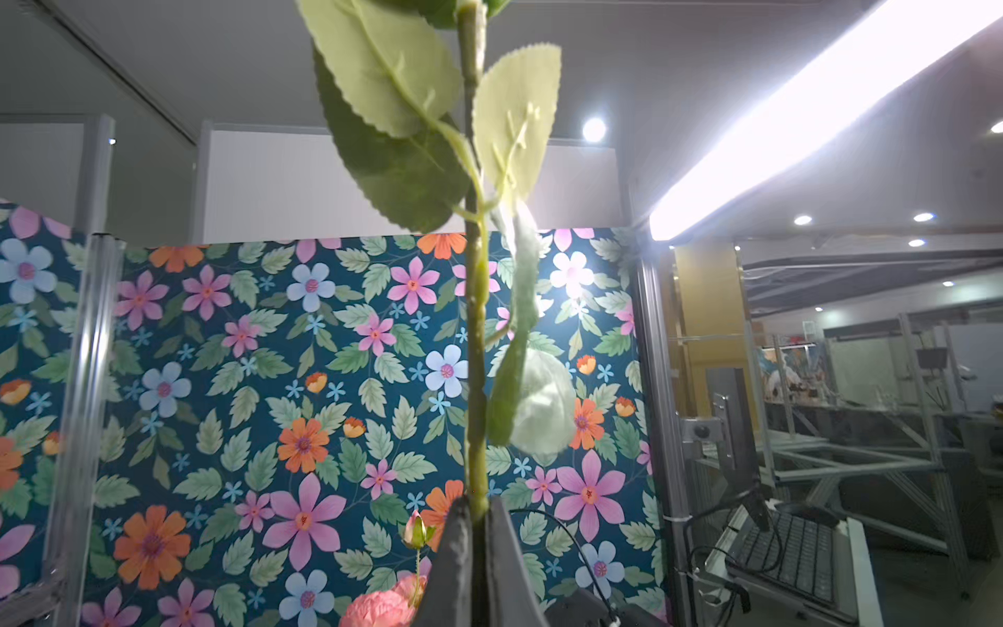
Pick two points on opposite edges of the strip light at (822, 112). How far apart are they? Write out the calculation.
Physical span ≈ 7.2 cm
Edges: (795, 74), (839, 135)
Span in pixels = sqrt((839 - 795)^2 + (135 - 74)^2) = 75 px
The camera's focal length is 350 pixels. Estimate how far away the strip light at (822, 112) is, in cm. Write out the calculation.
Distance from the camera = focal length * physical span / span in pixels = 350 * 7.2 / 75 = 33.6 cm
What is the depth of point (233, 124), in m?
0.76
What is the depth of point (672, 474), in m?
0.62
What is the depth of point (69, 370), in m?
0.59
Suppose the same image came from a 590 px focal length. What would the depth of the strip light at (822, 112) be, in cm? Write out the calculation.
Distance from the camera = focal length * physical span / span in pixels = 590 * 7.2 / 75 = 56.6 cm
